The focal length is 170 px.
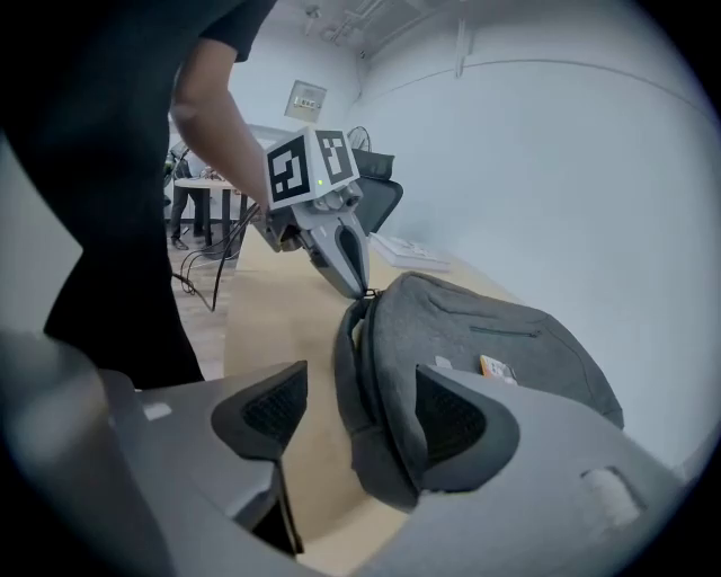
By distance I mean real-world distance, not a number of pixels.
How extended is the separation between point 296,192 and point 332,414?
0.634ft

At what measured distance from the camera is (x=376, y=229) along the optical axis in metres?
0.902

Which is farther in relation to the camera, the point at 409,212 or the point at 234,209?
the point at 234,209

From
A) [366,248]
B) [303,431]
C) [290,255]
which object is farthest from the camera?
[290,255]

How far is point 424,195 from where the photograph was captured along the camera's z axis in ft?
3.518

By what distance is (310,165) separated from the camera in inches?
4.56

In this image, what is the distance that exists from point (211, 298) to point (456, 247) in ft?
5.727

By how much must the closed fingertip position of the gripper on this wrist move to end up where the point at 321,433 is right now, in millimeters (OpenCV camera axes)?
(-24, 66, 2)

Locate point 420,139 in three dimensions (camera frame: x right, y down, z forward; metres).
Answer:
(0.461, -1.109, 1.024)

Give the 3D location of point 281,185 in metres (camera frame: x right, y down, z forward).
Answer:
(-0.072, -0.090, 0.134)

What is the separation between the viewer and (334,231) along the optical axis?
0.183m

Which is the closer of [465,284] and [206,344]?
[465,284]

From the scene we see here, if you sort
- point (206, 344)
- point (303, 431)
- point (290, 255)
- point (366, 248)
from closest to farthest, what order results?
point (303, 431) → point (366, 248) → point (290, 255) → point (206, 344)

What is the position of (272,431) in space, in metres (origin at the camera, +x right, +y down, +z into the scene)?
(-0.038, 0.062, 0.054)

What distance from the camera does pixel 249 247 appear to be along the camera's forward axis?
1.097 feet

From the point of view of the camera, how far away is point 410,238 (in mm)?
1220

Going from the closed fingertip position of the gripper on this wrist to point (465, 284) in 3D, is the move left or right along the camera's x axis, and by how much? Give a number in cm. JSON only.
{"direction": "right", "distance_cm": 34.9}

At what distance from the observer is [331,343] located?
0.627 ft

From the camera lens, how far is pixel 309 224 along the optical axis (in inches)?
6.18

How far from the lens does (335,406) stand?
0.432 feet

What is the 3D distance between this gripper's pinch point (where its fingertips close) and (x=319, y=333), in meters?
0.102

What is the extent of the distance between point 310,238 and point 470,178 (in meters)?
1.059

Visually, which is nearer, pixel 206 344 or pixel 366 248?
pixel 366 248

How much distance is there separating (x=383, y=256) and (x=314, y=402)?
0.404 meters

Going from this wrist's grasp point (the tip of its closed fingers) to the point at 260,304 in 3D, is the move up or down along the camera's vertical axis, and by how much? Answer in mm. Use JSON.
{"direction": "up", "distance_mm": 25}

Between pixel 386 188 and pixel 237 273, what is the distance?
842 mm

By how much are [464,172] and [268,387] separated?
1.198m
